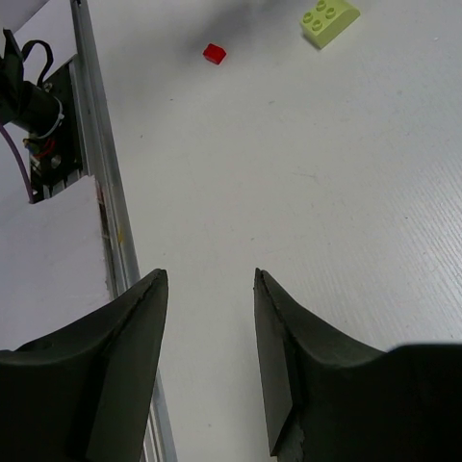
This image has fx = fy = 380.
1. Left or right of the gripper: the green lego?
Right.
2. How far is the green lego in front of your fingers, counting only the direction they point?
30.3 cm.
